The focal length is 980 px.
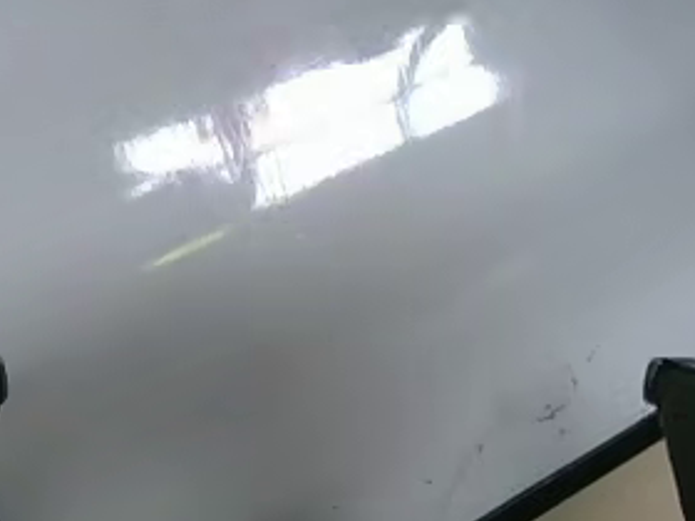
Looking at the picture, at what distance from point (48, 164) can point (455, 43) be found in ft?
0.218

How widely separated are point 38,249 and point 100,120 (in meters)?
0.020

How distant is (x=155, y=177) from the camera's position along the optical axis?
5.19 inches

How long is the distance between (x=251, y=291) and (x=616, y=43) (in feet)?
0.255

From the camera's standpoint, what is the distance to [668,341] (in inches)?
6.33

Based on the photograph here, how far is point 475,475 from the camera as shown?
14.2 cm

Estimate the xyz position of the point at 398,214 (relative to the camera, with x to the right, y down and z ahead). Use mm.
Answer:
(7, -7, 146)

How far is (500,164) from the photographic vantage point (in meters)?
0.155

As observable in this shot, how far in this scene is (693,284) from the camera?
0.166 m

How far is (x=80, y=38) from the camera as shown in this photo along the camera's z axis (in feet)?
0.430

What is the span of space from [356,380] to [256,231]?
0.025 metres

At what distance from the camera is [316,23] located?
0.480 ft

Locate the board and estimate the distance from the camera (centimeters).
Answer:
(448, 455), 14.1 centimeters

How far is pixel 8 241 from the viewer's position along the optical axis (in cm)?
12.1

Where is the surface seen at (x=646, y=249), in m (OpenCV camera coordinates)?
(0.048, -0.002, 0.163)
